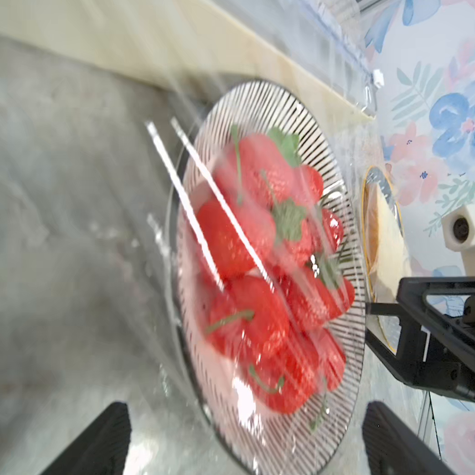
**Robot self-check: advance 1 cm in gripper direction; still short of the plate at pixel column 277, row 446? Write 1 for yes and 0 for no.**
1

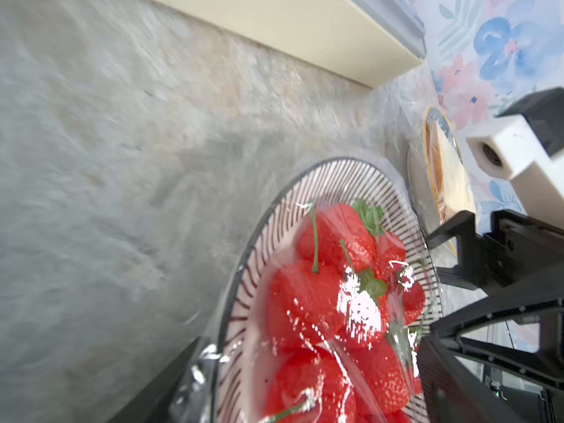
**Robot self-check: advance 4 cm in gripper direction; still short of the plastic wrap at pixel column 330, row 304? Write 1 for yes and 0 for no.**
0

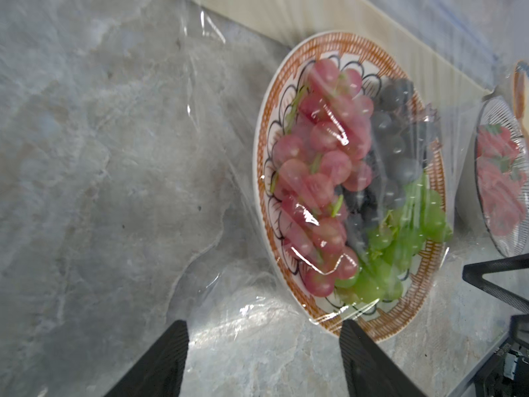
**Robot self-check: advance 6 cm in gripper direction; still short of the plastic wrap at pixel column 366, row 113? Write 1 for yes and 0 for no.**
1

